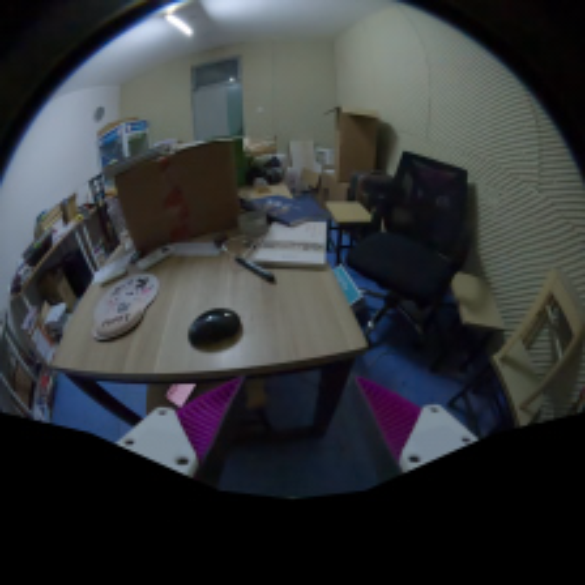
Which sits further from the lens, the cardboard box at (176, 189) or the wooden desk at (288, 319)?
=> the cardboard box
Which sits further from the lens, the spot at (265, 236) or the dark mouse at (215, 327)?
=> the spot at (265, 236)
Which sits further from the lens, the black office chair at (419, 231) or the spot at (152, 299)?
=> the black office chair at (419, 231)
